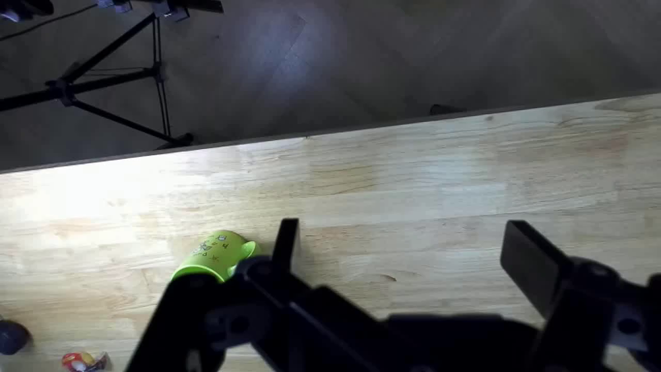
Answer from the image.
Give the depth of the mug at <210, 253> relative to the camera.
~52.1 cm
Between the mug at <210, 253> and the surface at <556, 120>, what's the distance?
~47.4 cm
What depth would a depth sensor at the camera report for the surface at <206, 59>?
~117.7 cm
How far is the surface at <556, 120> from me, looking through this camera?
~45.6 cm
which is nearer, the surface at <487, 254> or the surface at <631, 39>
The surface at <487, 254>
Which of the surface at <311, 21> and the surface at <73, 225> is at the greater distance from the camera?
The surface at <311, 21>
Quick one: depth of the surface at <534, 51>?
~104.0 cm
